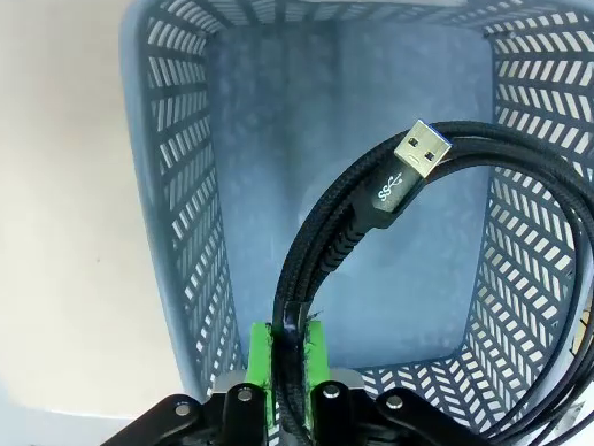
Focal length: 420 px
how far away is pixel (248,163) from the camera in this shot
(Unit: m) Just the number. 0.284
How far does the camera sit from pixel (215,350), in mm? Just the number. 252
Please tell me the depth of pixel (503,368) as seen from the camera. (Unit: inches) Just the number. 10.9
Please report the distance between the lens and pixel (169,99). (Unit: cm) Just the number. 18.2
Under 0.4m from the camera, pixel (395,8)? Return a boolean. true
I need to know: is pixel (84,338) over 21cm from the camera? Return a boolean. true
